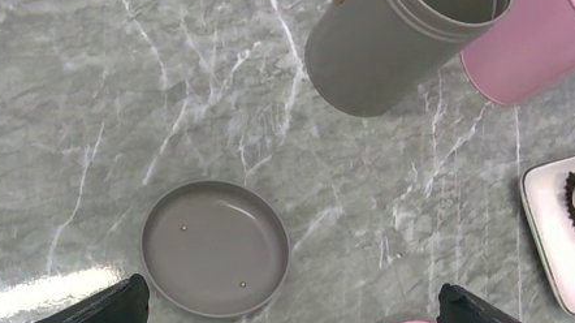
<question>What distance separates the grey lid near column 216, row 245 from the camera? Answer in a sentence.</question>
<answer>The grey lid near column 216, row 245 appears at a camera distance of 40.5 cm.</answer>
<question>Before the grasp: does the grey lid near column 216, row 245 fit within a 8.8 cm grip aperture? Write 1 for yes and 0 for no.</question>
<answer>0</answer>
